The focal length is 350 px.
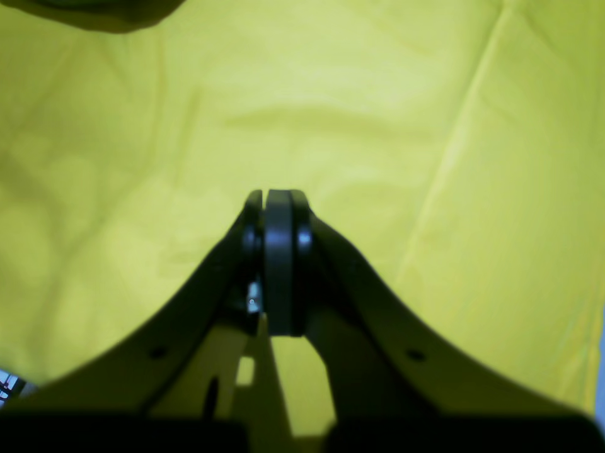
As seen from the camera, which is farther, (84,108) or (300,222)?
(84,108)

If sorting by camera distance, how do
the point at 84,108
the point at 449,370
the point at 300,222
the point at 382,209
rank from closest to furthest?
the point at 449,370 < the point at 300,222 < the point at 84,108 < the point at 382,209

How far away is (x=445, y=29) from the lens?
0.295 metres

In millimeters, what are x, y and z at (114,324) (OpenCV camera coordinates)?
(-99, 51, 175)

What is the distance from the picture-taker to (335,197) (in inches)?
9.22

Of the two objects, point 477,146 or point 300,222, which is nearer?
point 300,222

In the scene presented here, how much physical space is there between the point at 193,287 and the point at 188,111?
0.158 meters

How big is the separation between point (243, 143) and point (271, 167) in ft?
0.075

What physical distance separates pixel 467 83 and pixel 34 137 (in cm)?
31.3

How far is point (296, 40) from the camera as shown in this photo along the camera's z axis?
237 millimetres

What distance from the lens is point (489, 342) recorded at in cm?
27.3

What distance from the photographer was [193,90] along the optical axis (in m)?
0.205

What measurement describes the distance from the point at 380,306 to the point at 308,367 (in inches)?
6.36

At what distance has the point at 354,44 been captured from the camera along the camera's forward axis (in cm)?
25.6

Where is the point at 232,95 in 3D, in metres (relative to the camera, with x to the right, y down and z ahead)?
(-0.044, -0.082, 0.215)

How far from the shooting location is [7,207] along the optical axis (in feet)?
0.531

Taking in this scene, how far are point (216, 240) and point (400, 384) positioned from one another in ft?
0.531

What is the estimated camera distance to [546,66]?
0.344 meters

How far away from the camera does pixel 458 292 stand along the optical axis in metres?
0.266

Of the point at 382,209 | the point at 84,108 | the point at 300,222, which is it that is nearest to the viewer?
the point at 300,222

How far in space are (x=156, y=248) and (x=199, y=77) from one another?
0.106 metres

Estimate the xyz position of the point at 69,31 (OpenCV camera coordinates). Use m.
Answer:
(-0.128, -0.108, 0.181)
